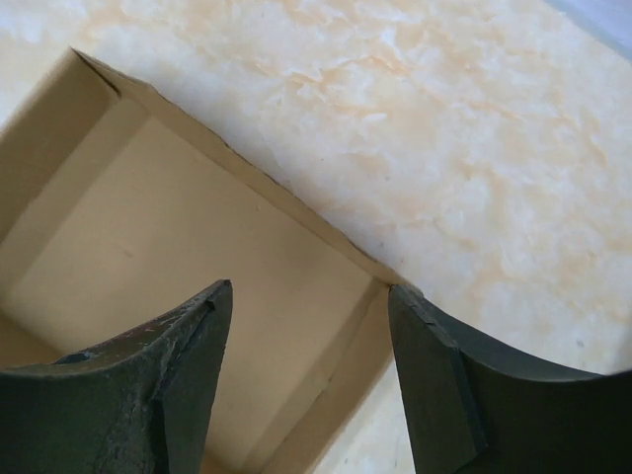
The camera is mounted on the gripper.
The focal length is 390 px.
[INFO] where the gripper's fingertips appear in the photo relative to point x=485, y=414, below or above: above
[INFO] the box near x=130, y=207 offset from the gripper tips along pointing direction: 12.0 cm
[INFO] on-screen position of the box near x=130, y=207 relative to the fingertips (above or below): above
